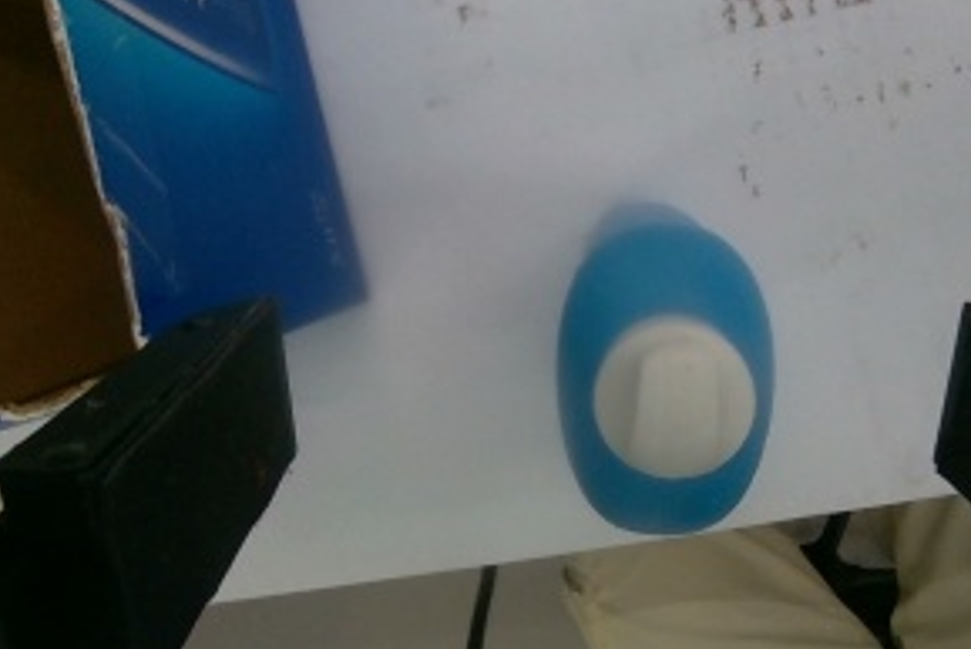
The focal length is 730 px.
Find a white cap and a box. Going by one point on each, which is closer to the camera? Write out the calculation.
White cap: at (673, 401), depth ~ 14.2 cm
Box: at (35, 233), depth ~ 27.2 cm
Depths: 14.2 < 27.2
Closer to the camera: white cap
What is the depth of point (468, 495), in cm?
35.1
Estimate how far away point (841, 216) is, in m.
0.32
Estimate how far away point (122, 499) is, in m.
0.06
